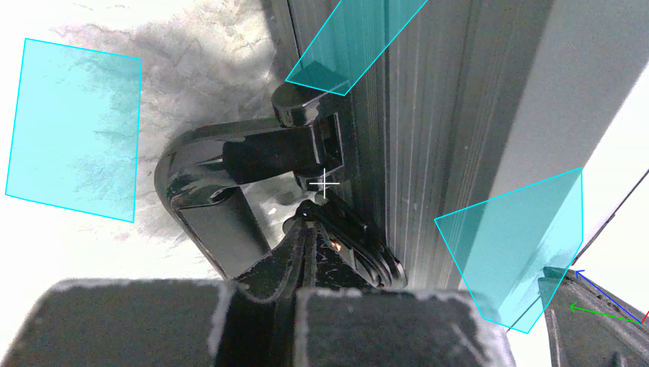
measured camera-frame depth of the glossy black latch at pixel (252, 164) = 10.1 centimeters
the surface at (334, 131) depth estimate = 9.7 centimeters
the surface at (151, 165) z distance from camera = 11.5 centimeters
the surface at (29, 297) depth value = 11.4 centimeters
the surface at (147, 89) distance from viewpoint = 10.1 centimeters
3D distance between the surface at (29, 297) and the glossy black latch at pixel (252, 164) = 9.4 centimeters
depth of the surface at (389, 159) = 9.4 centimeters
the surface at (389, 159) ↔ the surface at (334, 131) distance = 1.8 centimeters
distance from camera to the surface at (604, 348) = 12.9 centimeters
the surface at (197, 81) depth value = 10.9 centimeters
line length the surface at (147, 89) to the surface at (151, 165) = 2.7 centimeters
